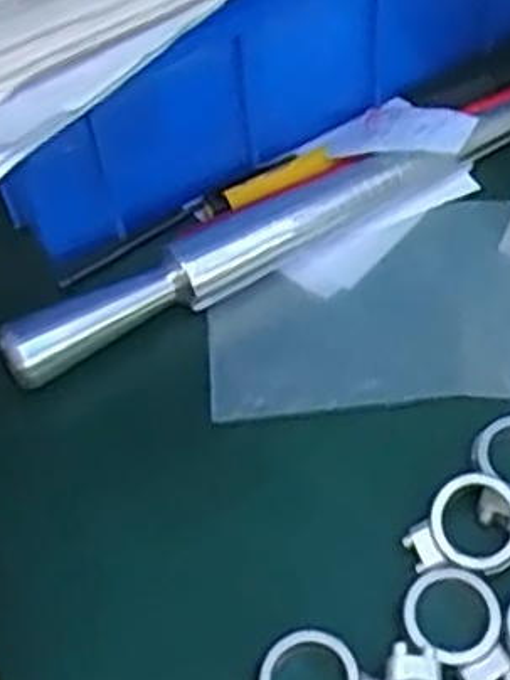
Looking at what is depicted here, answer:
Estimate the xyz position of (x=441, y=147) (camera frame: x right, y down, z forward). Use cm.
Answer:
(6.5, -6.7, 36.0)

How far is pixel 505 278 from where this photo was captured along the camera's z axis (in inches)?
13.83

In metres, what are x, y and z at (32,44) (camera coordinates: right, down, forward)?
(-0.061, -0.081, 0.282)

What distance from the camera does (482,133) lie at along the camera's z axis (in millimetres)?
376

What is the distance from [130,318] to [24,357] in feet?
0.12

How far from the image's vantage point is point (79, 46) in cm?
28.4

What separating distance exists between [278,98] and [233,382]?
0.10 meters

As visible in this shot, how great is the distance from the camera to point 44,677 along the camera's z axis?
0.30 meters

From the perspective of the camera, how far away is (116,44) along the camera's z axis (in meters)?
0.28

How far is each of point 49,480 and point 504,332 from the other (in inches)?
5.93

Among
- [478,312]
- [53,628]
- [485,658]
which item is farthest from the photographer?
[478,312]

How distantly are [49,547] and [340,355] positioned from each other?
10.6cm

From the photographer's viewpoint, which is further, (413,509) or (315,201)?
(315,201)

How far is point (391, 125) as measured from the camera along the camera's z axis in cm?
37.8

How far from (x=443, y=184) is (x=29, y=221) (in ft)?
0.49

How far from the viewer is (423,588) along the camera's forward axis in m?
0.29

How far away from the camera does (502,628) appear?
28.3cm

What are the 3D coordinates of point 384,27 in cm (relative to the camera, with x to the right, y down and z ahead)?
(4.6, -11.0, 35.9)

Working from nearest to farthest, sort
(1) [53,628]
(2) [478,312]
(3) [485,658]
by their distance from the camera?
(3) [485,658], (1) [53,628], (2) [478,312]

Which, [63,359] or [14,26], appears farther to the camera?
[63,359]

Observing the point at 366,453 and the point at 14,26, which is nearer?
the point at 14,26

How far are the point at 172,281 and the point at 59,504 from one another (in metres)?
0.08

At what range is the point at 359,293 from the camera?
0.35 m
